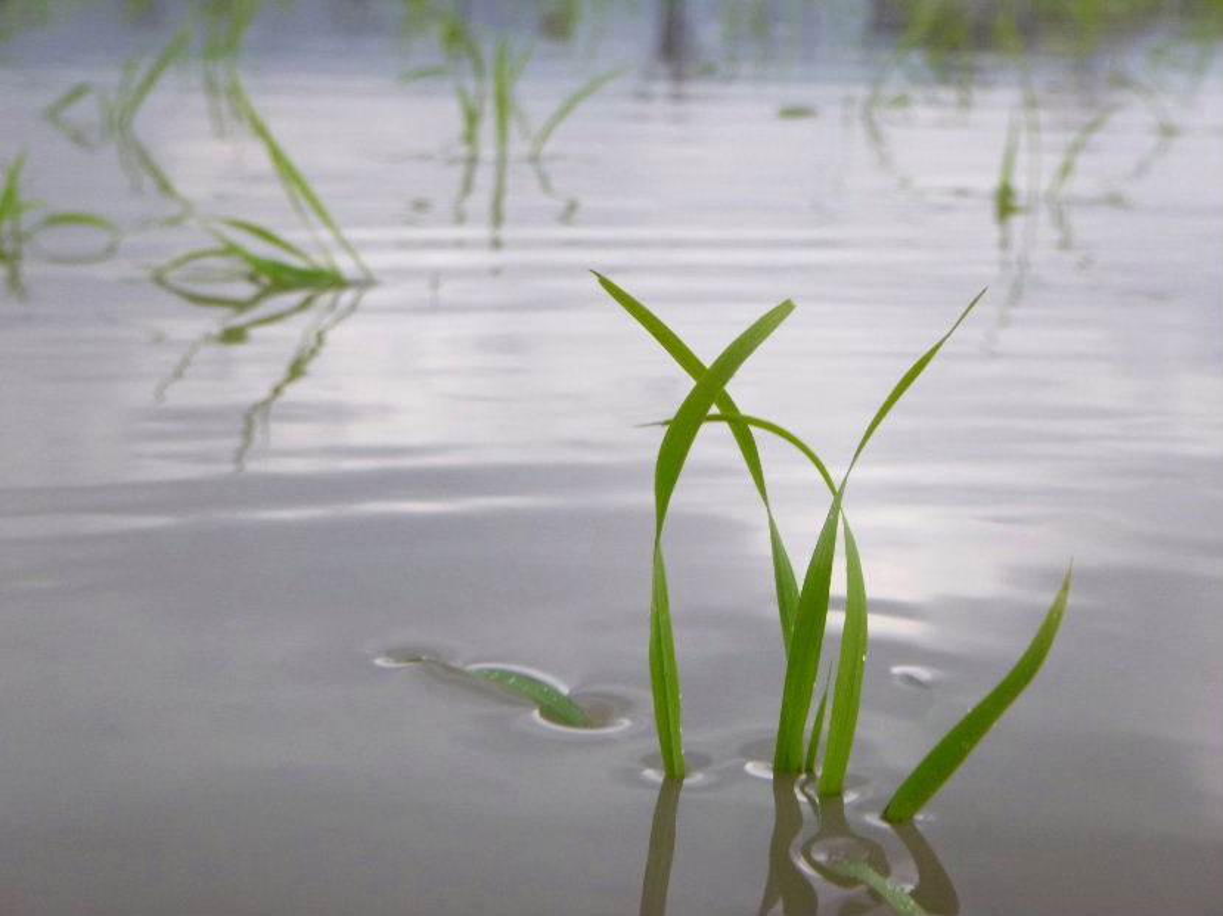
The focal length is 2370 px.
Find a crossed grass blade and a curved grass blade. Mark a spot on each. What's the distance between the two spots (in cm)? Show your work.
Crossed grass blade: at (663, 500), depth: about 50.3 cm
Curved grass blade: at (822, 586), depth: about 50.5 cm
Difference across the image: about 3.9 cm
Depth difference = 50.5 - 50.3 = 0.2 cm
Straight-line distance = sqrt(difference across the image^2 + depth difference^2) = sqrt(3.9^2 + 0.2^2) = 3.9 cm
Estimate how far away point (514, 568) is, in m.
0.655
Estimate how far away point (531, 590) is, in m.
0.637
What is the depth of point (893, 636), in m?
0.608
